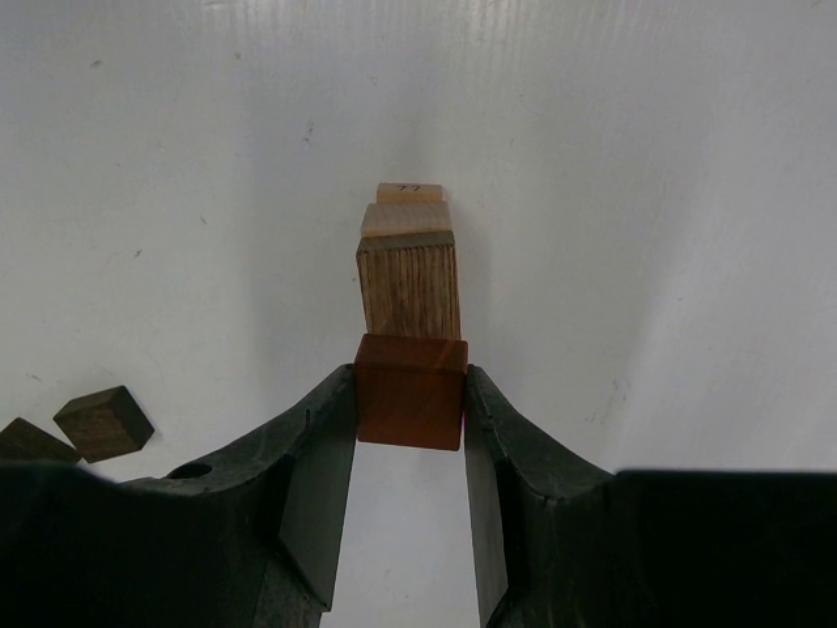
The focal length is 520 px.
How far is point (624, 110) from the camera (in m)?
0.191
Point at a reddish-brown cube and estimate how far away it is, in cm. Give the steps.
Location: (408, 378)
Opposite edges: (405, 445), (412, 338)
Size in pixels = √((412 - 405)² + (445 - 338)²) = 107 px
Physical size ≈ 3.0 cm
Distance from the camera = focal length · physical size / size in pixels = 520 · 3.0 / 107 = 14.6 cm
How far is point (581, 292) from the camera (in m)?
0.224
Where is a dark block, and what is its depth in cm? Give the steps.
Location: (106, 424)
Opposite edges: (74, 445), (136, 404)
Size in pixels = √((136 - 74)² + (445 - 404)²) = 74 px
Physical size ≈ 3.4 cm
Distance from the camera = focal length · physical size / size in pixels = 520 · 3.4 / 74 = 23.9 cm
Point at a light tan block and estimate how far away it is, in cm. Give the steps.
Location: (390, 219)
Opposite edges: (362, 221), (449, 217)
Size in pixels = √((449 - 362)² + (221 - 217)²) = 87 px
Physical size ≈ 2.9 cm
Distance from the camera = focal length · physical size / size in pixels = 520 · 2.9 / 87 = 17.3 cm
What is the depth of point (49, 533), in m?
0.034
